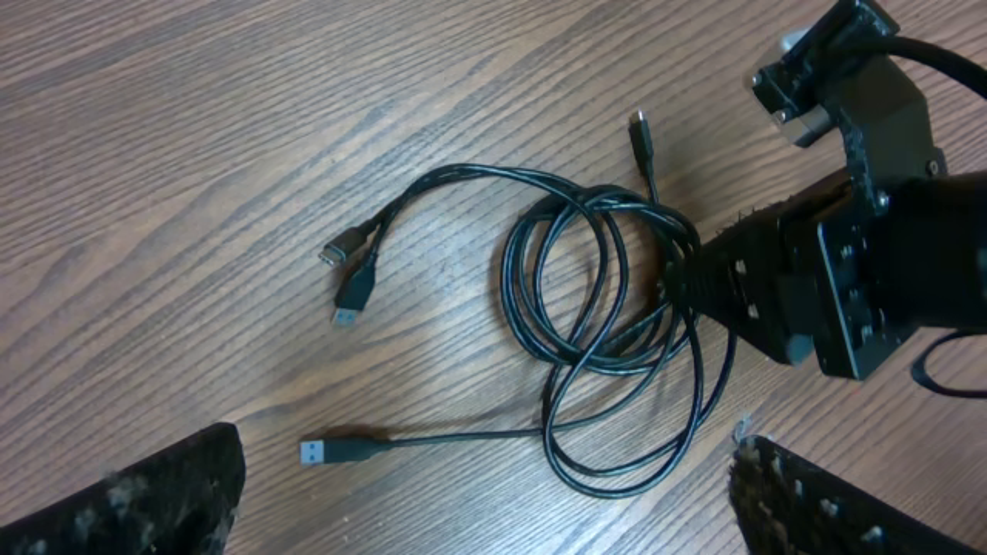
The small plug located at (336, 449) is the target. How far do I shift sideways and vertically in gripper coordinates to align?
8.9 cm to the left, then 13.8 cm down.
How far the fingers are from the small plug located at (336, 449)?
21.5 cm.
